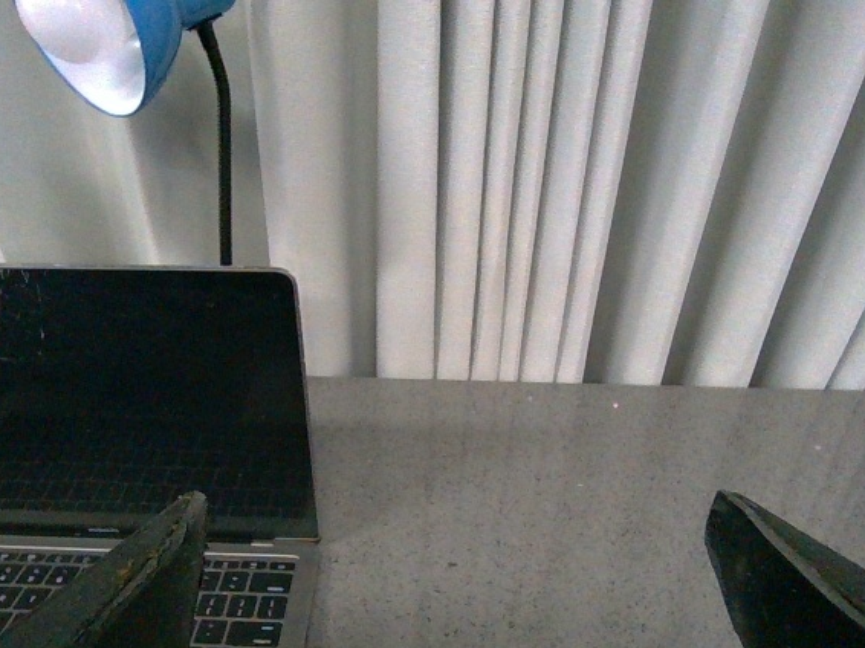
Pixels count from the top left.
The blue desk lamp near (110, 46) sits 37.5 cm from the gripper's fingertips.
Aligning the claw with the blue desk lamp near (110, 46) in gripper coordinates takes 17.7 cm left and 5.9 cm up.
